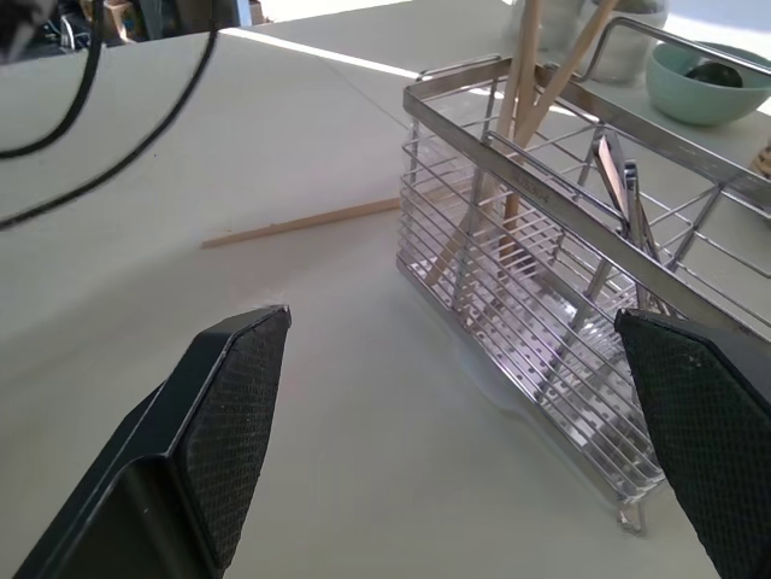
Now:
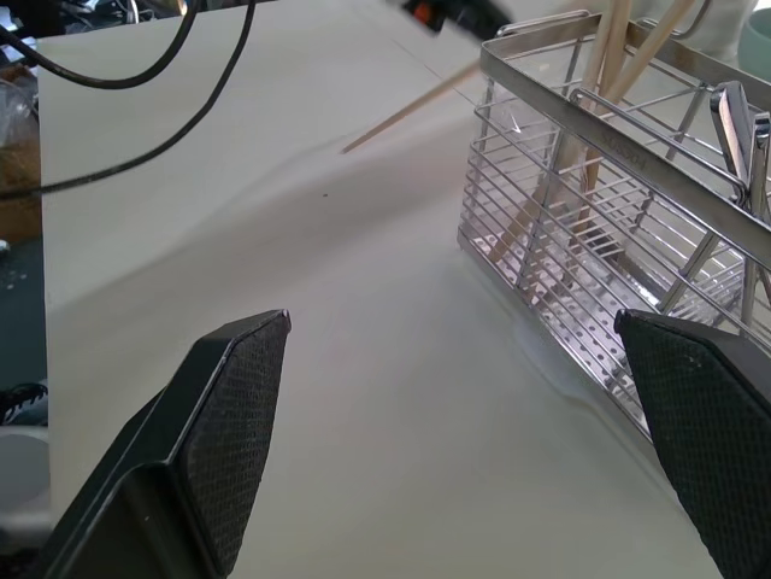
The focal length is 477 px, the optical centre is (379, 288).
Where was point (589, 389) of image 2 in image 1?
[521, 402]
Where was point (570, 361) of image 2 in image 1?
[503, 377]
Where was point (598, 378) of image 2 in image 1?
[528, 391]
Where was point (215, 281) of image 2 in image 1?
[155, 317]
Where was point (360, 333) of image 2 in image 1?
[304, 361]
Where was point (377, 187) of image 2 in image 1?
[317, 215]
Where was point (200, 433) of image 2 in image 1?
on the gripper
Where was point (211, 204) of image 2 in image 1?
[150, 238]
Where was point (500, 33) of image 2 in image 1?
[422, 75]
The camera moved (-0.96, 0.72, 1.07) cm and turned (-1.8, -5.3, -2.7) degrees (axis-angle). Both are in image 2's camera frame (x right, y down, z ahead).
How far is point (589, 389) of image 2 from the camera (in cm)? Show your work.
Match in image 1: (521, 402)
Lens distortion: small
Without the rotation = (521, 402) rotated by (1.8, 5.3, 2.7) degrees = (564, 397)
Shift in x = 564 - 589 = -25 px
Pixels from centre = 564 - 379 = 185 px
Depth = (focal length * move right - pixels from centre * move ahead) / shift = (477 * (-0.96) - 185 * 1.07) / (-25) = (-457.92 - 197.95) / (-25) = -655.87 / (-25) = 26.2 cm
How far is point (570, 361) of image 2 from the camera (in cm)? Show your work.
Match in image 1: (503, 377)
Lens distortion: small
Without the rotation = (503, 377) rotated by (1.8, 5.3, 2.7) degrees = (546, 371)
Shift in x = 546 - 570 = -24 px
Pixels from centre = 546 - 379 = 167 px
Depth = (focal length * move right - pixels from centre * move ahead) / shift = (477 * (-0.96) - 167 * 1.07) / (-24) = (-457.92 - 178.69) / (-24) = -636.61 / (-24) = 26.5 cm
